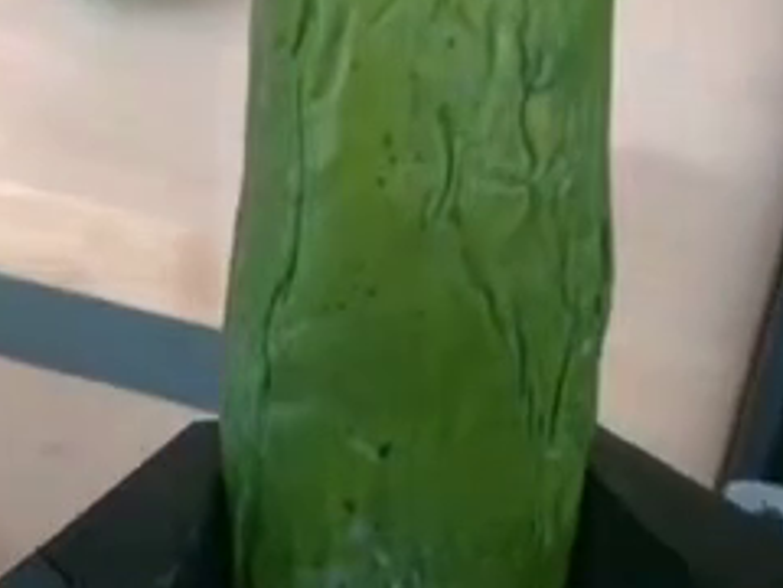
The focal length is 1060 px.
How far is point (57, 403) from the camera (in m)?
0.33
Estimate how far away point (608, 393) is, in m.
0.29
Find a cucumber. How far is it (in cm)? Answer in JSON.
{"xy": [419, 243], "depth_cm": 8.1}
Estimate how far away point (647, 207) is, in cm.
28.1
